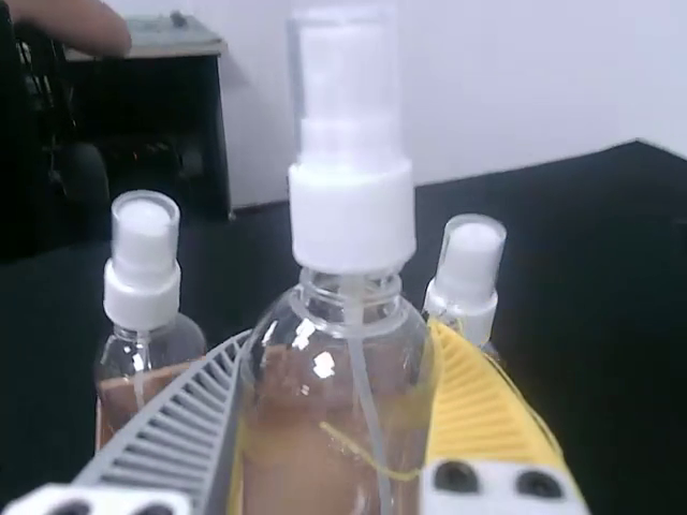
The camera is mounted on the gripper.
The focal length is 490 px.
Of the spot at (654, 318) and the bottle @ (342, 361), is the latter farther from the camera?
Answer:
No.
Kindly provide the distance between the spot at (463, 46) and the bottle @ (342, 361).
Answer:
100.8 cm.
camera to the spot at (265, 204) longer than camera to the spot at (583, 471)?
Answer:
Yes.
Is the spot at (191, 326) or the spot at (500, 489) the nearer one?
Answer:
The spot at (500, 489).
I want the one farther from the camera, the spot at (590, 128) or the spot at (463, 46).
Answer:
The spot at (463, 46).
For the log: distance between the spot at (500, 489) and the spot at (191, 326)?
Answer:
11.9 cm.
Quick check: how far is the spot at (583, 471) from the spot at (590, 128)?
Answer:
64.1 cm.
